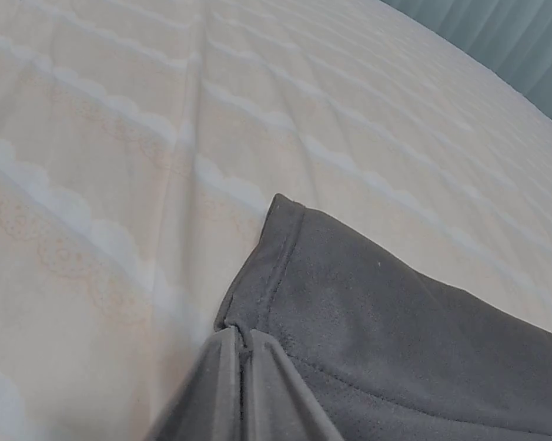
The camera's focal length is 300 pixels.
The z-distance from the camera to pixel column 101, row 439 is 8.3 centimeters.
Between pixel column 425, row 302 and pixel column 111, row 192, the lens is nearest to pixel column 111, row 192.
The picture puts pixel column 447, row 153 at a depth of 30.7 centimeters.
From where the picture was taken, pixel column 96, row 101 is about 16.5 centimeters away.
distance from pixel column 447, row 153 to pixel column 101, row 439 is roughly 36.2 centimeters
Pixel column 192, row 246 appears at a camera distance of 14.0 centimeters.
